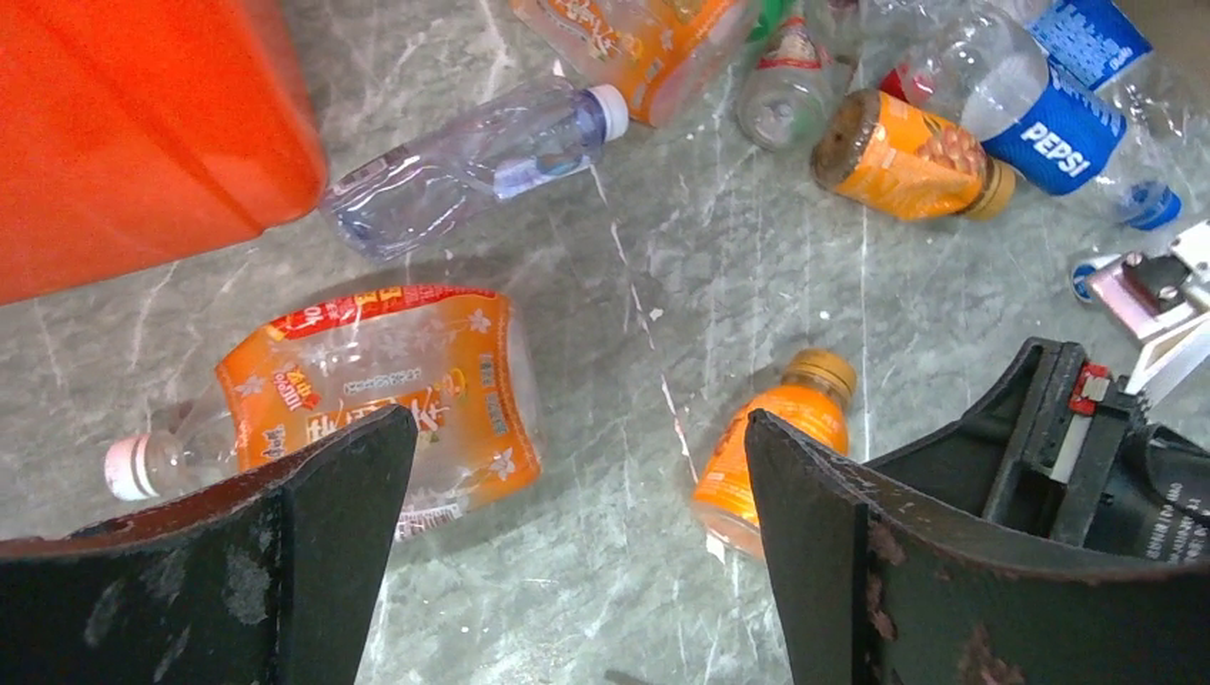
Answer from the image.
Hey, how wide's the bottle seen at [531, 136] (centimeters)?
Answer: The span of the bottle seen at [531, 136] from edge to edge is 5.0cm.
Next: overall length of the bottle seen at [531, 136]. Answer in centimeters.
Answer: The maximum extent of the bottle seen at [531, 136] is roughly 17.5cm.
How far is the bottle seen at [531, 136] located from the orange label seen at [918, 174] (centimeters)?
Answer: The estimated distance from the orange label seen at [918, 174] to the bottle seen at [531, 136] is 23.0cm.
